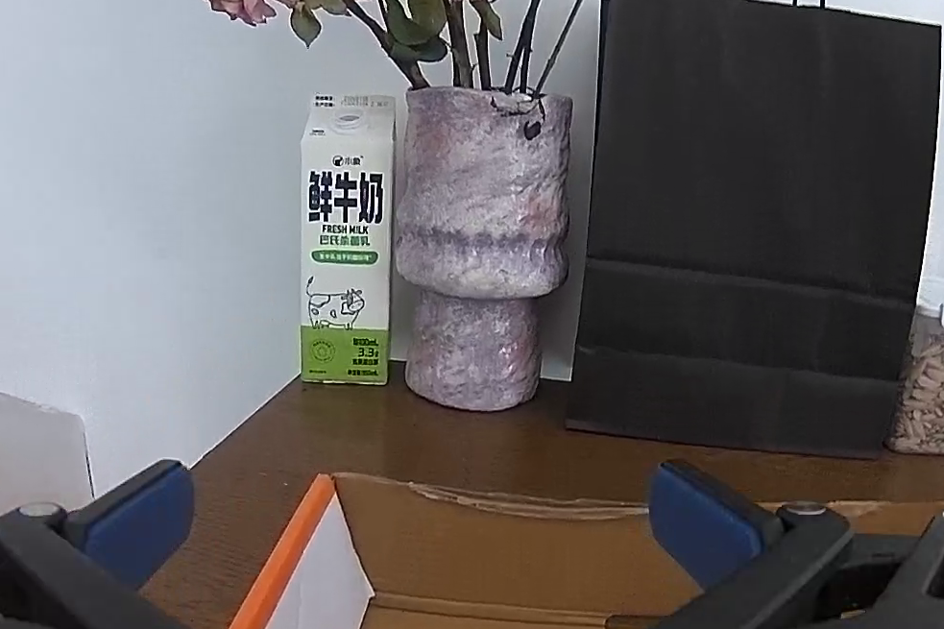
Check this for me: is the milk carton at <348, 243> wider than 20 cm?
[A] No
[B] Yes
Answer:
[A]
The milk carton at <348, 243> is fixed. To meet it, should the box at <487, 506> go farther from the camera or closer to the camera? Select one of those two.
[A] farther
[B] closer
Answer:
[A]
In the picture, does the path from the box at <487, 506> to the milk carton at <348, 243> go down or up?
[A] up
[B] down
Answer:
[A]
